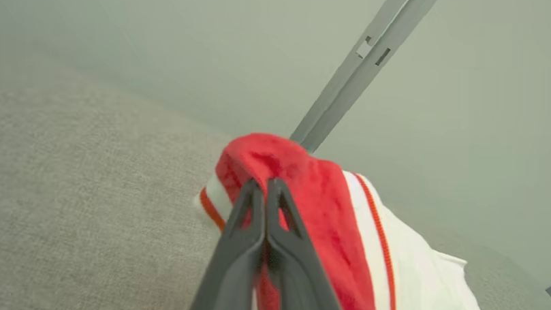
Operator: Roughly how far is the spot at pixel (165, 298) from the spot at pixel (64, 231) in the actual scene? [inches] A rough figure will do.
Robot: approx. 3 inches
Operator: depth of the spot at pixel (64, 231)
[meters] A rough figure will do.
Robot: approx. 0.19 meters
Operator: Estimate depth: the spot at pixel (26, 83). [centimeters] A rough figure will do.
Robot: approx. 27 centimeters
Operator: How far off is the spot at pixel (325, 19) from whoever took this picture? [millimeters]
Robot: approx. 585 millimeters
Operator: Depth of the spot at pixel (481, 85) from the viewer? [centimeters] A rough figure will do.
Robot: approx. 68 centimeters
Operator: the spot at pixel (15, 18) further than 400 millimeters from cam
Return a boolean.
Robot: true
